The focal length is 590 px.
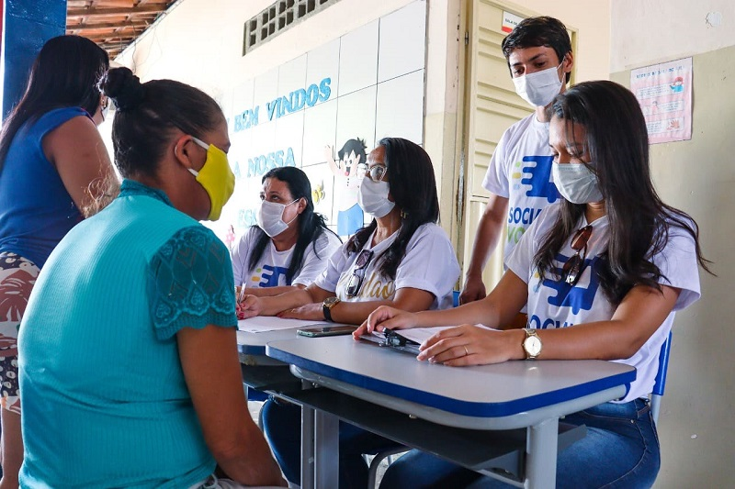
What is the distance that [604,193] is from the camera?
1.30 m

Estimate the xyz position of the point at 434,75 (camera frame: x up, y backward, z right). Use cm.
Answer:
(93, -323, 37)

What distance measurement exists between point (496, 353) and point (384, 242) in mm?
953

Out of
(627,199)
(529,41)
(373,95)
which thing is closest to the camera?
(627,199)

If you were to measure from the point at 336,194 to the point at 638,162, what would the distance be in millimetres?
2766

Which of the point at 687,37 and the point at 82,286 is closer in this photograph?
the point at 82,286

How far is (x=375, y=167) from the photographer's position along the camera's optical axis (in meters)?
2.03

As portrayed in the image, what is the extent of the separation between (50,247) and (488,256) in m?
1.48

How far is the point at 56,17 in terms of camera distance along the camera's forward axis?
2.45 m

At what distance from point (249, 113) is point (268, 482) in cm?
475

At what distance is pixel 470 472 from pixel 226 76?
527 cm

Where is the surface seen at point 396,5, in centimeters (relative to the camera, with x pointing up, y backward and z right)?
(142, -350, 17)

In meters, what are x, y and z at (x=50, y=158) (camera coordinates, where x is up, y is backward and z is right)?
(0.22, -1.50, -0.80)

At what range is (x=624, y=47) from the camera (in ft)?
6.10

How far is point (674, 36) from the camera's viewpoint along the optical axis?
5.68 feet

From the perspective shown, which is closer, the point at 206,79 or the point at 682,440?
the point at 682,440

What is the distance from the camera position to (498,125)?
3.48 meters

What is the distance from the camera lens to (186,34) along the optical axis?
6859 millimetres

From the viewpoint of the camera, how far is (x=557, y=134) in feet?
4.56

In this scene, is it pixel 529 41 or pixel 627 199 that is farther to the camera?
pixel 529 41

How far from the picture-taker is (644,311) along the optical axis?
1.18 m

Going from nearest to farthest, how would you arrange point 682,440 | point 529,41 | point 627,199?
point 627,199
point 682,440
point 529,41

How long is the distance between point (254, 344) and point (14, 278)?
24.3 inches
